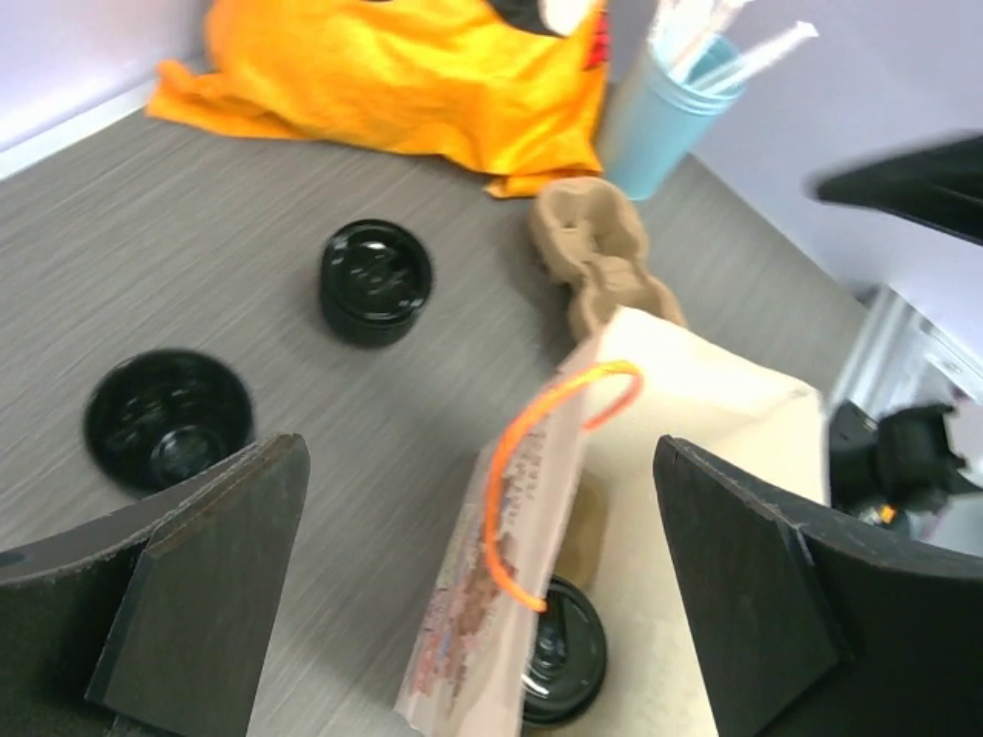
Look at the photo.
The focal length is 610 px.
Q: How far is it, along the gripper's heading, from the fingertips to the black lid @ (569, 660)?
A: 0.5 inches in the pointing direction.
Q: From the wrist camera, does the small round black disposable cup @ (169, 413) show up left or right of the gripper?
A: Left for the small round black disposable cup @ (169, 413).
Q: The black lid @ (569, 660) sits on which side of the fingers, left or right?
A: The black lid @ (569, 660)? right.
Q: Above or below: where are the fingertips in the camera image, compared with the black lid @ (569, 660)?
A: In the camera image, the fingertips are above the black lid @ (569, 660).
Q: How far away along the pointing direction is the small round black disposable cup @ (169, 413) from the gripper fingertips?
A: I'd say 6.0 inches.
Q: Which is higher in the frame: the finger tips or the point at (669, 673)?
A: In the frame, the finger tips appear higher than the point at (669, 673).
